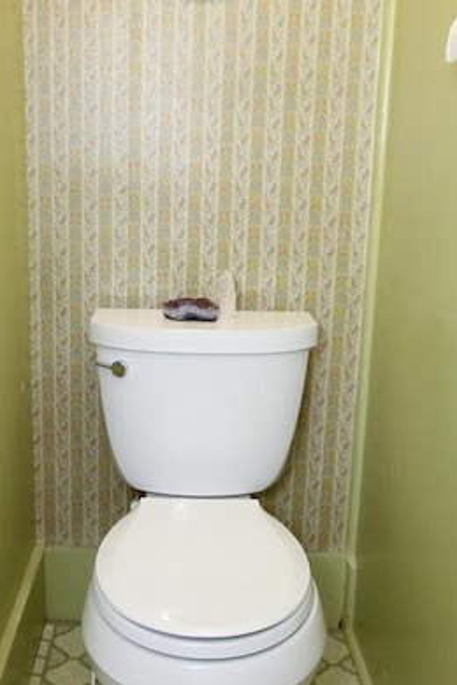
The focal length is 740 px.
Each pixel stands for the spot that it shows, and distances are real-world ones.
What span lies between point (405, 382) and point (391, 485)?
23 centimetres

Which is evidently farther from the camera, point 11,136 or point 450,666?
point 11,136

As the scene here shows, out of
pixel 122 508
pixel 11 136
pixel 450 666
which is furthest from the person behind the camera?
pixel 122 508

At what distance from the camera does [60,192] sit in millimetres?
1602

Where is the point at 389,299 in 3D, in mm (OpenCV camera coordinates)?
(331, -94, 1588)

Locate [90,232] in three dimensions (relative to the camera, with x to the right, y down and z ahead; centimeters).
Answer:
(-32, -25, 163)

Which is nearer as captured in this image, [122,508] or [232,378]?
[232,378]

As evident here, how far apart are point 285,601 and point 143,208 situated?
882 mm

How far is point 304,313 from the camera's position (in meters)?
1.68

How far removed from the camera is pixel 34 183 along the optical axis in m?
1.60

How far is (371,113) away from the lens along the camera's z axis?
5.33ft

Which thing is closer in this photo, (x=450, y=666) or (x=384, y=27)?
(x=450, y=666)

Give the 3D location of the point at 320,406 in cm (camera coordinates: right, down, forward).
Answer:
(21, 15, 178)

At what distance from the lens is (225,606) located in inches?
44.9

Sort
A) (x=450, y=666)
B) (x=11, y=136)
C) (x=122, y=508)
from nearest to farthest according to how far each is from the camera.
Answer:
1. (x=450, y=666)
2. (x=11, y=136)
3. (x=122, y=508)

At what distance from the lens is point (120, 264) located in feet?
5.43

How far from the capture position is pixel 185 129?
62.6 inches

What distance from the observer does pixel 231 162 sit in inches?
63.7

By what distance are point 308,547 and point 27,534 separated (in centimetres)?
69

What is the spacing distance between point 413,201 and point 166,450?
0.69 meters

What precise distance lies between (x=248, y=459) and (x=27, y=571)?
62 cm

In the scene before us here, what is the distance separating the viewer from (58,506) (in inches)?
70.9

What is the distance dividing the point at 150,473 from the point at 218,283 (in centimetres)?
45
